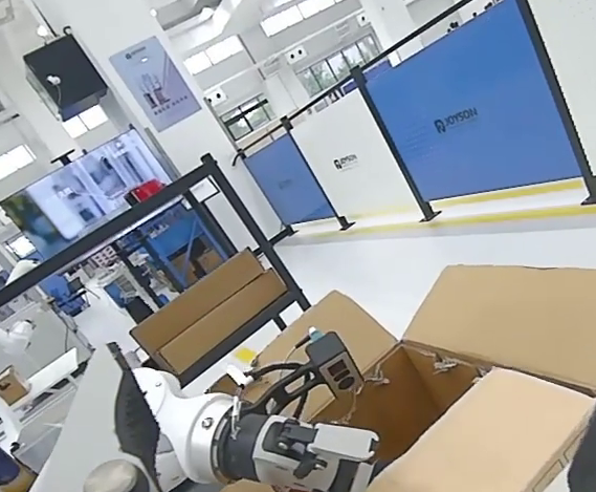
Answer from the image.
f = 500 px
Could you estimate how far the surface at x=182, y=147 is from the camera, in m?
About 4.550 m.

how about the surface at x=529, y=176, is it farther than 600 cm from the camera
No.

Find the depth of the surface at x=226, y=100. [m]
About 5.638 m.

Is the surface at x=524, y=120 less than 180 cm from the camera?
No.

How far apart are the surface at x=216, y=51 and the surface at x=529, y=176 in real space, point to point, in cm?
About 401.8 cm.

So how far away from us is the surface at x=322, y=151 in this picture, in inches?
About 157.5 in.

